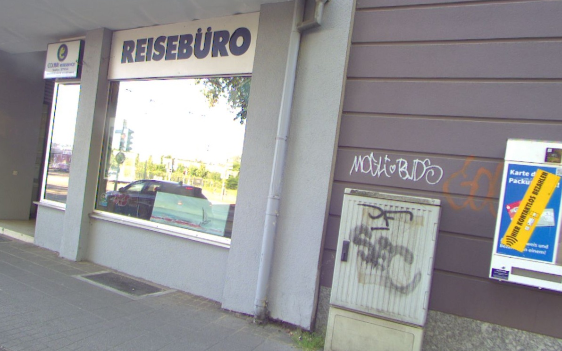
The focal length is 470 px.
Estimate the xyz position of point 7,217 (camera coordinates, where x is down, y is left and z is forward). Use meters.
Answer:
(0.77, 5.32, 8.51)

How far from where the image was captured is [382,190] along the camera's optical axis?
168 inches

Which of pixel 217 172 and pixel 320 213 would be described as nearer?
pixel 320 213

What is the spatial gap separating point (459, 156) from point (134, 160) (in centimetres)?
395

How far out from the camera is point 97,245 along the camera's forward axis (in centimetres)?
618

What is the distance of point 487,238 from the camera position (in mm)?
3952

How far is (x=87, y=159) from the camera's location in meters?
6.21

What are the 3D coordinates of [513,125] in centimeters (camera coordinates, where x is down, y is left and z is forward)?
(-38, -183, 395)

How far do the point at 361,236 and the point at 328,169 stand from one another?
0.73 metres

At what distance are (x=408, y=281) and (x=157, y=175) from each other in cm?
714

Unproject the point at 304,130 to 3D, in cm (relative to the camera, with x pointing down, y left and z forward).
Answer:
(-41, -22, 457)

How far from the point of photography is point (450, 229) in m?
4.06

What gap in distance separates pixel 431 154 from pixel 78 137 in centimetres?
469

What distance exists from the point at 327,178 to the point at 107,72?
374cm

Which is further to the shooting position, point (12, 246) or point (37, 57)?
point (37, 57)

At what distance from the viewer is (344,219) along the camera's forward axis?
14.2 feet

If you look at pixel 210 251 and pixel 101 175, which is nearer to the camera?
pixel 210 251

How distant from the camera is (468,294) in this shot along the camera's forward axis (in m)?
3.95

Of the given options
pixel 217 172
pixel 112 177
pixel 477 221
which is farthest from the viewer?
pixel 217 172

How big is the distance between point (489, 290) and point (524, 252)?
18.0 inches

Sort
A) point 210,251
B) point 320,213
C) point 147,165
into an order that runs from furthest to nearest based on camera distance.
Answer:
1. point 147,165
2. point 210,251
3. point 320,213

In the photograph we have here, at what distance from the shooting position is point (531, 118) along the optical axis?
3932 millimetres

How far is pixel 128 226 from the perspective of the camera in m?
5.93
